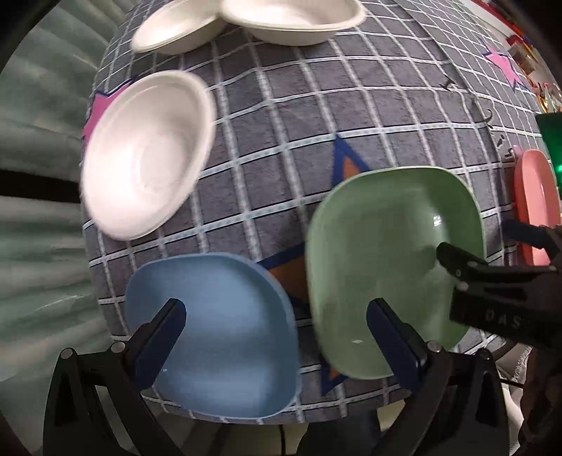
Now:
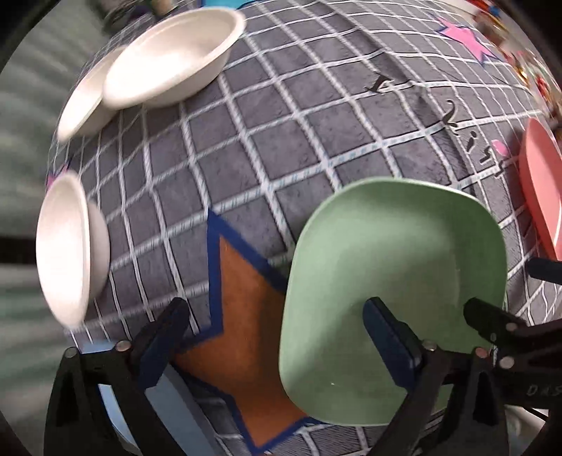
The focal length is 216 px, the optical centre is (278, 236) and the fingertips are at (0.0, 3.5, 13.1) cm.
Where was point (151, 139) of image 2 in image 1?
[265, 67]
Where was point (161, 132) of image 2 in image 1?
[277, 64]
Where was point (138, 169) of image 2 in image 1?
[250, 89]
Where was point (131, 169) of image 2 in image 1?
[237, 88]
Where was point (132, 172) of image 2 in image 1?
[239, 91]
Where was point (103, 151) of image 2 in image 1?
[193, 70]
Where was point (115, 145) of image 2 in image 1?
[209, 67]
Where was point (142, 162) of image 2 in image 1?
[256, 83]
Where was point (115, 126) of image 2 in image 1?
[207, 52]
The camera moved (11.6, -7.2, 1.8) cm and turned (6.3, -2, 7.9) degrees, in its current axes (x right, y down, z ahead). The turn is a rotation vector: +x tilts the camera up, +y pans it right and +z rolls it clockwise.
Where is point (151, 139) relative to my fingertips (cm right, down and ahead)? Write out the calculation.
Same point in image 1: (265, 67)
Lens distortion: too large to triangulate
Depth by eye ≈ 13.9 cm
Right of the camera ≈ -10.3 cm
Down from the camera ≈ -7.9 cm
From the fingertips = (right, down, depth) − fingertips = (-10.3, -7.9, 13.9) − (0.0, 3.5, 13.1) = (-10.3, -11.4, 0.8) cm
Would the fingertips close on that exact spot? no
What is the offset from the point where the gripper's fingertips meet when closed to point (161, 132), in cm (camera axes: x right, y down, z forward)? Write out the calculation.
Same point in image 1: (277, 64)
Lens distortion: too large to triangulate
Depth by eye ≈ 13.7 cm
Right of the camera ≈ -9.2 cm
Down from the camera ≈ -8.3 cm
From the fingertips = (right, down, depth) − fingertips = (-9.2, -8.3, 13.7) − (0.0, 3.5, 13.1) = (-9.2, -11.8, 0.6) cm
Would the fingertips close on that exact spot? no
